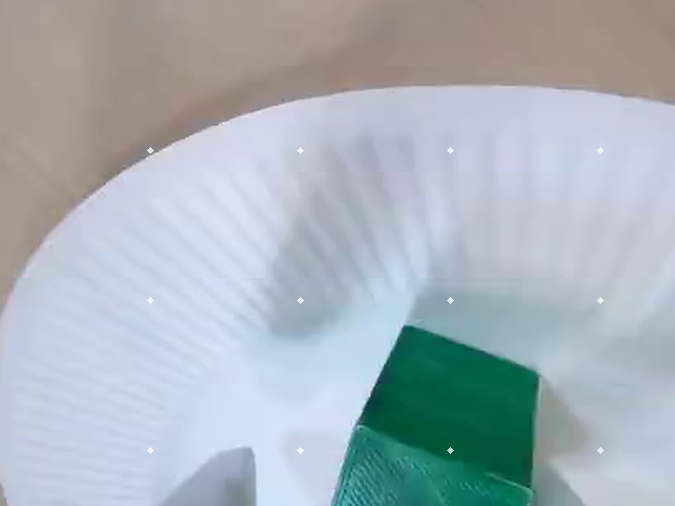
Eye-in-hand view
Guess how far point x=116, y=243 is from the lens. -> approx. 9.5 cm
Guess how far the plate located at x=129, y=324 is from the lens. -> approx. 10.2 cm
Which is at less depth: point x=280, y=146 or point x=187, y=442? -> point x=280, y=146
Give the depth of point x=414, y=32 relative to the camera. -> approx. 7.2 cm
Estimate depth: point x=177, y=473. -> approx. 11.9 cm
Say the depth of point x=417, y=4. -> approx. 7.0 cm
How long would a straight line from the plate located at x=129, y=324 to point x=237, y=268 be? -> approx. 2.5 cm
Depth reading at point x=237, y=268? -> approx. 9.1 cm
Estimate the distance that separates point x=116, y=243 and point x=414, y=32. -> approx. 5.7 cm
